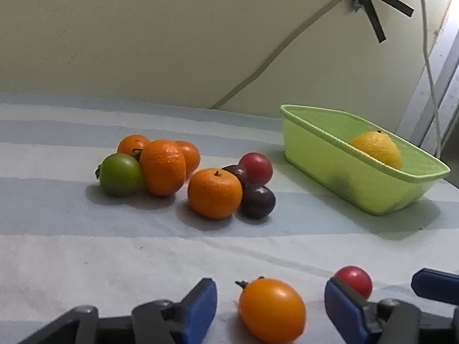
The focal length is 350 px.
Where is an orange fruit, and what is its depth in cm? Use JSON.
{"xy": [216, 192], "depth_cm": 22.4}
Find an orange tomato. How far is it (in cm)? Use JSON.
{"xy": [271, 309], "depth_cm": 14.5}
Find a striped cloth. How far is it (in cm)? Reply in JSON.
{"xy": [6, 234], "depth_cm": 15.2}
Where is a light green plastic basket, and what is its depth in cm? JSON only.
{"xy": [316, 134], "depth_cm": 32.4}
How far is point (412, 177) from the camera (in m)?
0.289
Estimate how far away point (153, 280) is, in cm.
17.1
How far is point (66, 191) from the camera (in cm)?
20.4
